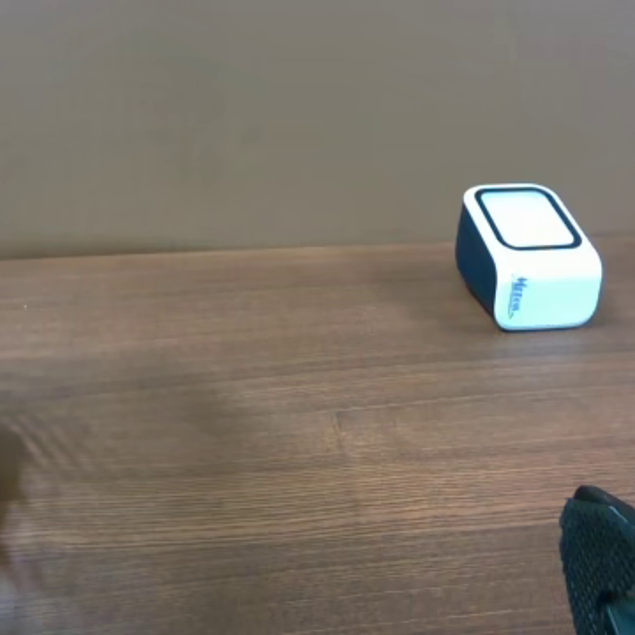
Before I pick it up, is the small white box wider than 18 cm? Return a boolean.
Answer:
false
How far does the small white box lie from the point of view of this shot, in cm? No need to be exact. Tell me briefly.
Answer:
45 cm, roughly.
